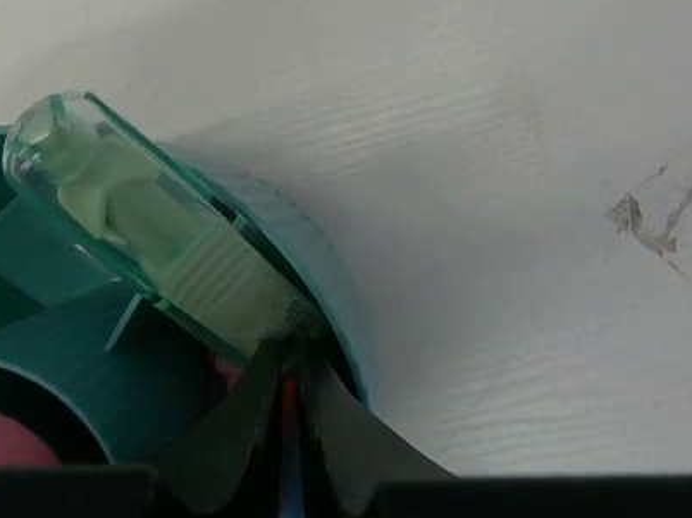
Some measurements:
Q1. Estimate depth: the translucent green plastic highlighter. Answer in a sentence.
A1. The scene depth at the translucent green plastic highlighter is 12.5cm.

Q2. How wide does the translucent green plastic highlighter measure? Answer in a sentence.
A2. The width of the translucent green plastic highlighter is 2.4cm.

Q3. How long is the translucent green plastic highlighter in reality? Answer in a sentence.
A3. The longest side of the translucent green plastic highlighter is approximately 6.7cm.

